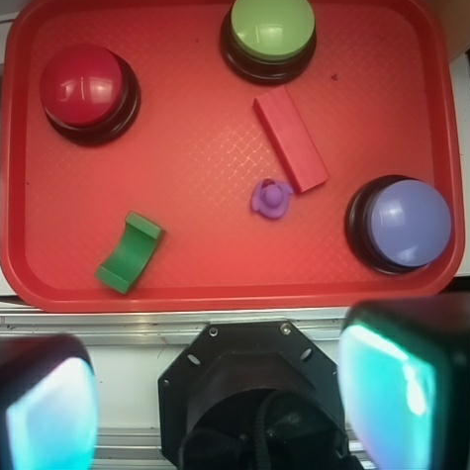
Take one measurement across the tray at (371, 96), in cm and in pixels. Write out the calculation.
Actual span ≈ 41.3 cm
Edges: (1, 153), (457, 153)
Apparent span = 457 - 1 = 456 px
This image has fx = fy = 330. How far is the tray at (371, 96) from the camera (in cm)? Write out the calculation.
Distance from the camera = focal length × actual span / apparent span = 330 × 41.3 / 456 = 29.9 cm
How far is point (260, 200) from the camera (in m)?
0.278
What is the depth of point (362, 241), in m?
0.276
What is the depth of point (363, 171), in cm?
29.5
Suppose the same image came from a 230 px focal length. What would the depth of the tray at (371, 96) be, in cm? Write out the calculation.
Distance from the camera = focal length × actual span / apparent span = 230 × 41.3 / 456 = 20.8 cm
